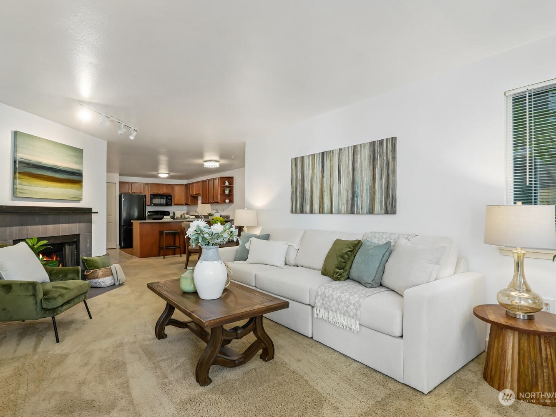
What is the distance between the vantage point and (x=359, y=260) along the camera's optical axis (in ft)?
8.75

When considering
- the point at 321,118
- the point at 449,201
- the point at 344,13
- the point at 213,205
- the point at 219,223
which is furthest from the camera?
the point at 213,205

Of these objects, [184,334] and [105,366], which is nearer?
[105,366]

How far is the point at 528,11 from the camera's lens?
191cm

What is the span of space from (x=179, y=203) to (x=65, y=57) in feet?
25.7

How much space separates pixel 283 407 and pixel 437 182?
222 centimetres

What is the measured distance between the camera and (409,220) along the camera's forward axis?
295 cm

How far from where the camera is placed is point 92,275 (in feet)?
14.1

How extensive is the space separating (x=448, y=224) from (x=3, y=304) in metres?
3.71

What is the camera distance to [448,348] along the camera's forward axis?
2.01m

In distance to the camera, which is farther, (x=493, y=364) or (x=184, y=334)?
(x=184, y=334)

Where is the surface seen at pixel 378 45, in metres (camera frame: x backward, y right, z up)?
(-2.23, 0.73, 1.20)

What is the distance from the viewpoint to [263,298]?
2.27 meters

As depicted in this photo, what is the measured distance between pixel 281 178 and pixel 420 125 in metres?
2.06

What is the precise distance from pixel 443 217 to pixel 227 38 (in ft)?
7.56

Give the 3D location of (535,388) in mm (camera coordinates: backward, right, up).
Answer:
(-1810, 1506, -1056)

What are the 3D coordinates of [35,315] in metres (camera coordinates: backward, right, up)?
(-2.35, -1.96, -0.86)

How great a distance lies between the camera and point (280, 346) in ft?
8.11

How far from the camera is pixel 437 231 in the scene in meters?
2.75

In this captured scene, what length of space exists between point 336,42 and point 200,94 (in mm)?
1537

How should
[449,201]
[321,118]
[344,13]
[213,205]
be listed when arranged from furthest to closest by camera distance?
[213,205] > [321,118] > [449,201] > [344,13]

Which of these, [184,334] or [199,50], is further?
[184,334]

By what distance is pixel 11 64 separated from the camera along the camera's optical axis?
2.40 meters
